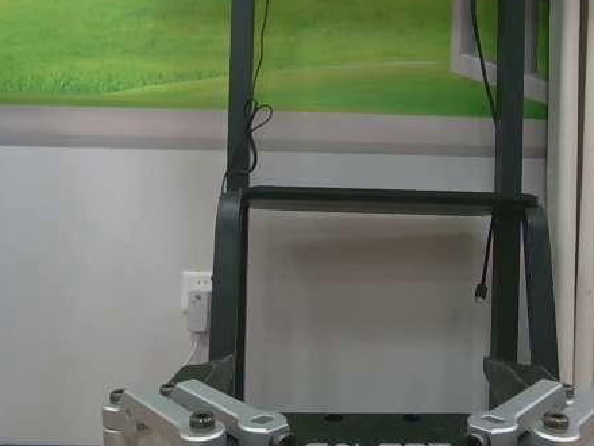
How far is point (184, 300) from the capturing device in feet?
3.694

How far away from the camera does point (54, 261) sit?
1.144m

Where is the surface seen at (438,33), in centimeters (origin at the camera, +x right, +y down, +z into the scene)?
(30.3, -40.6, 112.7)

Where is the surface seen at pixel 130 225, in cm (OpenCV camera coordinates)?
(-34.9, 0.5, 114.0)

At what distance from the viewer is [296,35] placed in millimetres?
1138

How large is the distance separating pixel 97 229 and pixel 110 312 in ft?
0.586

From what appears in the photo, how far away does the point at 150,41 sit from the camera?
1.149 m

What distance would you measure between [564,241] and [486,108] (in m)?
0.331

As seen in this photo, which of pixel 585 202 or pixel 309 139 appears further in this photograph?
pixel 309 139

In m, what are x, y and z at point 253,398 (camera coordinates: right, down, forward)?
(-0.092, 0.372, 1.116)

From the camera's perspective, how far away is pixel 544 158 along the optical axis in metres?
1.108

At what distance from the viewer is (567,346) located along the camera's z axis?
967 millimetres

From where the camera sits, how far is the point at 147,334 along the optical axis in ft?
3.714

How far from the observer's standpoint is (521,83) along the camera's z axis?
100.2 centimetres

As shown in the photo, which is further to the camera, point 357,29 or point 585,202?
point 357,29

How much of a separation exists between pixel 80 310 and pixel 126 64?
0.527 metres

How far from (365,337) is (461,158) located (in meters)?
0.434

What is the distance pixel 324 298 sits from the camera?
1.120 meters

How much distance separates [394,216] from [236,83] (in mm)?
419

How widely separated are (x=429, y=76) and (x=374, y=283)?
45.7 centimetres
